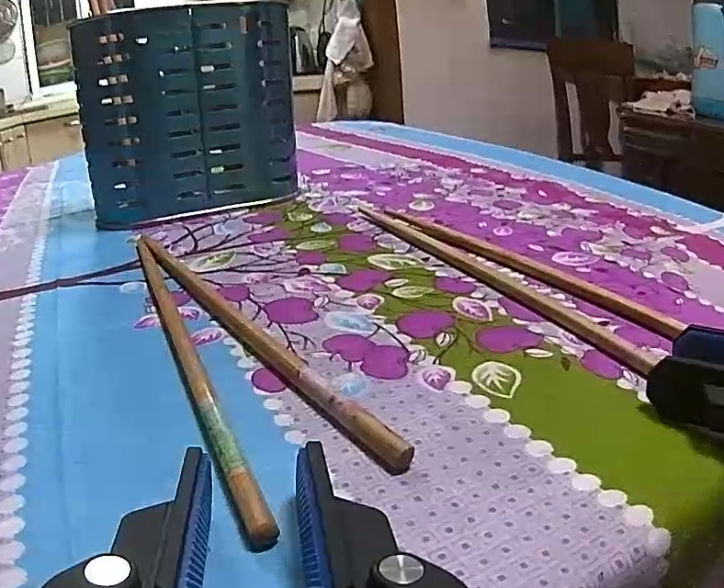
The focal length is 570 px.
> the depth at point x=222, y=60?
327 mm
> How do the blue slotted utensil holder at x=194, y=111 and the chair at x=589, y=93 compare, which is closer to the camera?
the blue slotted utensil holder
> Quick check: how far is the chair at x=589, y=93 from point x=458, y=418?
2110 mm
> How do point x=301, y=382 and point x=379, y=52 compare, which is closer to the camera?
point x=301, y=382
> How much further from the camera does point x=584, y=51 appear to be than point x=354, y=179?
1408 mm
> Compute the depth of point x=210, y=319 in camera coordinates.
215 mm
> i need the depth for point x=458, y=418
156 mm
